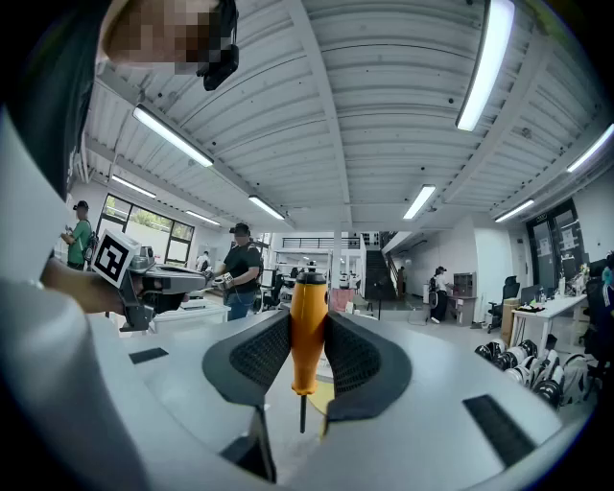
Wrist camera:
what depth is the point at (362, 307) at
(in m) Roughly is fine.
=> 3.1 m
what depth is the point at (173, 209) at
(in m) Roughly is fine.
=> 4.4 m
what depth is the point at (423, 143) at
(in m) Roughly is fine.
=> 1.4 m
what depth is the point at (371, 176) at
(in m) Roughly is fine.
=> 2.3 m
what depth is the point at (200, 178) at
(in m) Roughly is fine.
=> 2.6 m
